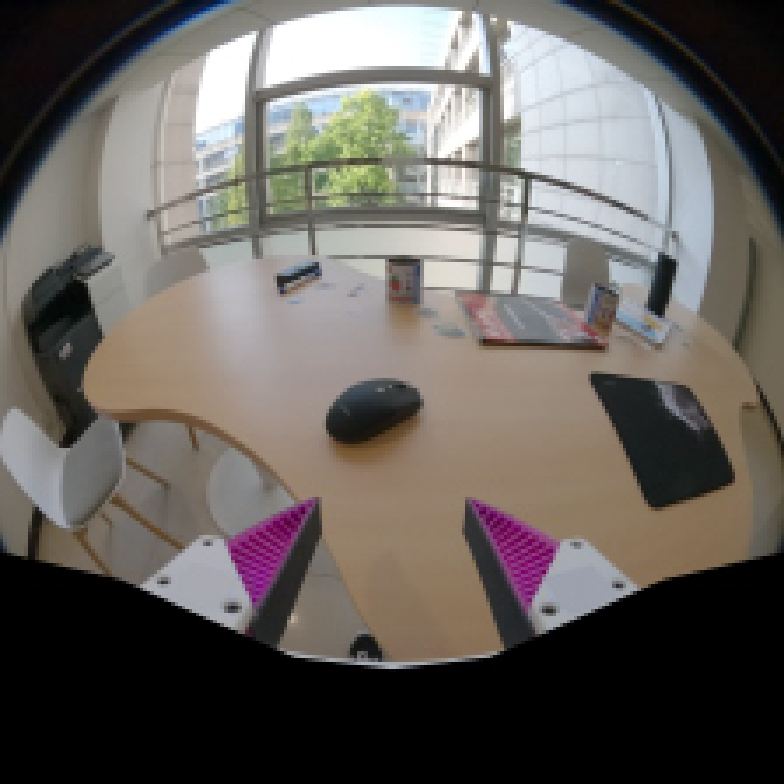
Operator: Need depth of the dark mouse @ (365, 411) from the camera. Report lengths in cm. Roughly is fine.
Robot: 31 cm
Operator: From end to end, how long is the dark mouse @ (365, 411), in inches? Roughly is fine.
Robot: 4 in
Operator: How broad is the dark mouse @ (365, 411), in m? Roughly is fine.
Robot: 0.05 m
